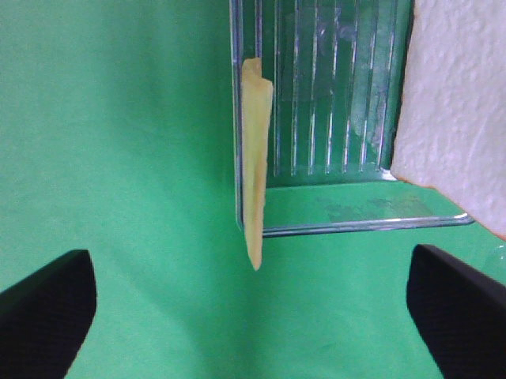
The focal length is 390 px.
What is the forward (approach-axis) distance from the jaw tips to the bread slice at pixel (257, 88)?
0.047 m

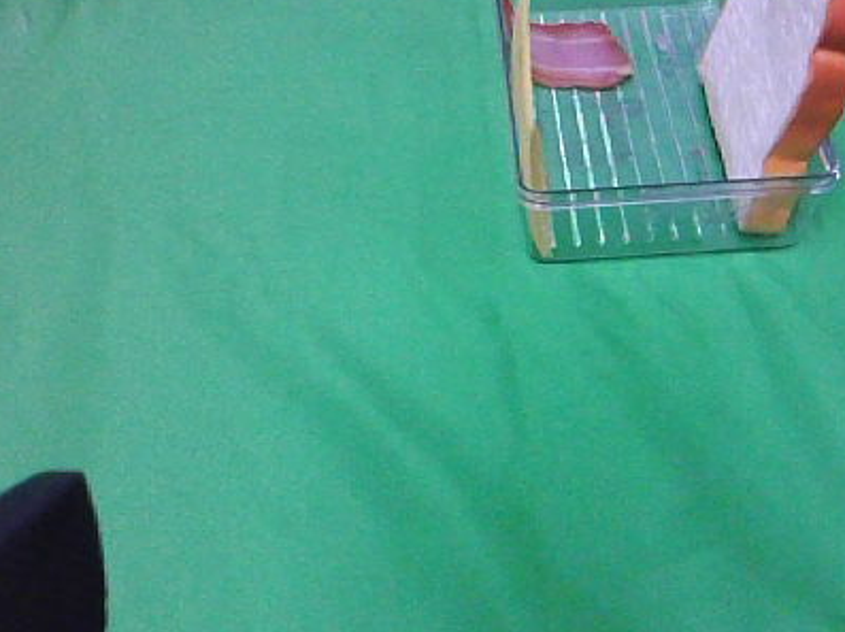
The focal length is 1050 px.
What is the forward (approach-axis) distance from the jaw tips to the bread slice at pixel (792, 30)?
0.320 m

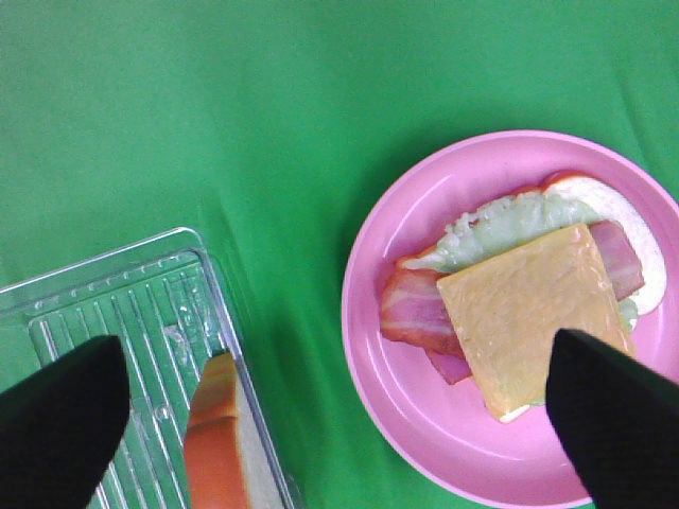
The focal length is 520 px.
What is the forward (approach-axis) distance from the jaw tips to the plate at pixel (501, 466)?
0.135 m

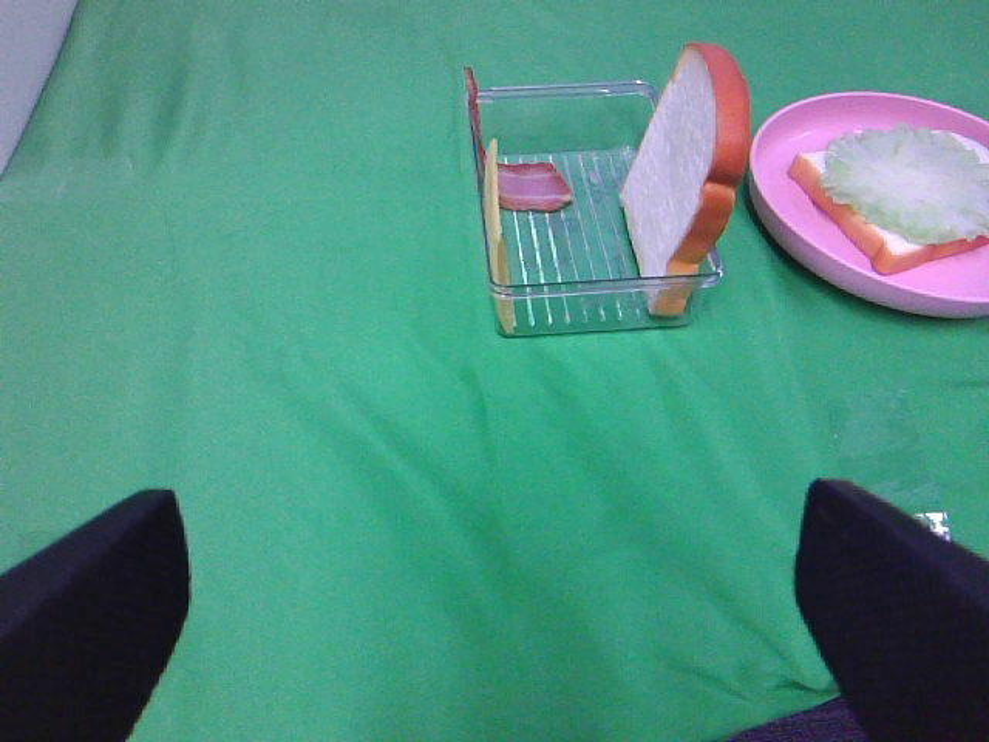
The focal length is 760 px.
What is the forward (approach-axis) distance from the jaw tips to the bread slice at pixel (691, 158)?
0.317 m

